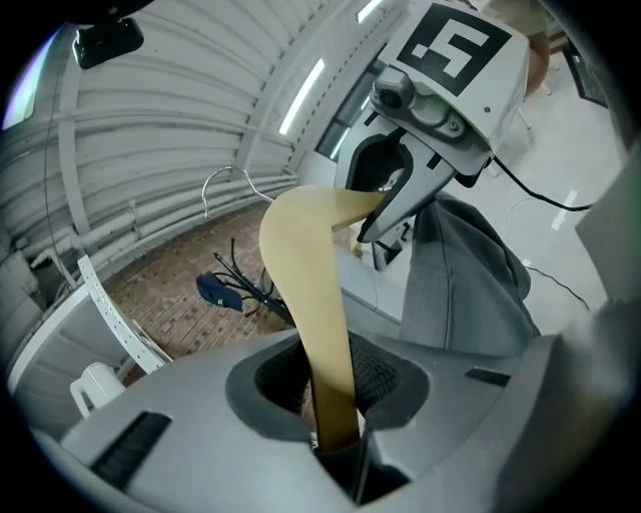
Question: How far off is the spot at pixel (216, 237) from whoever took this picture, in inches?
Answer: 55.4 inches or so.

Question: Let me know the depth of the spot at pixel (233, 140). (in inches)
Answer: About 57.9 inches from the camera.

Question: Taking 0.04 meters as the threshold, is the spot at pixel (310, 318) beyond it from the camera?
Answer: yes

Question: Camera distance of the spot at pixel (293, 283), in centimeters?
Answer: Estimated at 8.8 centimeters.

